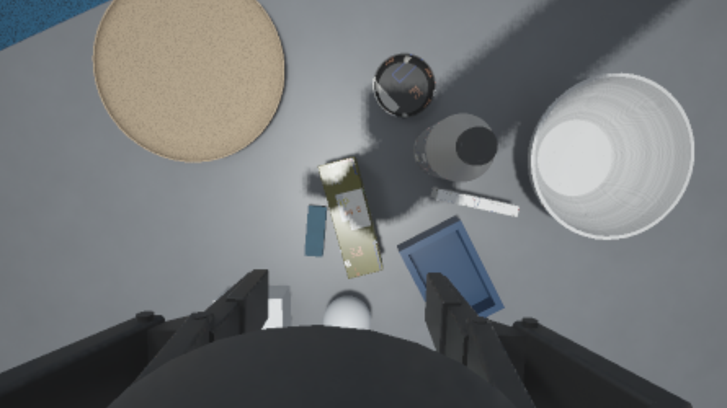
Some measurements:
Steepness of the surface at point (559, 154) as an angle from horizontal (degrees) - 0 degrees
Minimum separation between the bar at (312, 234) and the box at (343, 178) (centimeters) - 1.0cm
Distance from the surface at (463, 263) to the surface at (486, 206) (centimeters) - 8.5cm
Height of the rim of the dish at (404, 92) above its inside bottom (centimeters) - 1.7cm
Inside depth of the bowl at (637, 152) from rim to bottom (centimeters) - 7.8cm
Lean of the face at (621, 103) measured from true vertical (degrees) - 26 degrees
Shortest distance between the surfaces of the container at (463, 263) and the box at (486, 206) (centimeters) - 1.7cm
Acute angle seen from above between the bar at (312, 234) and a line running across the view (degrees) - 85 degrees
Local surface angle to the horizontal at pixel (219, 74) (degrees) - 0 degrees
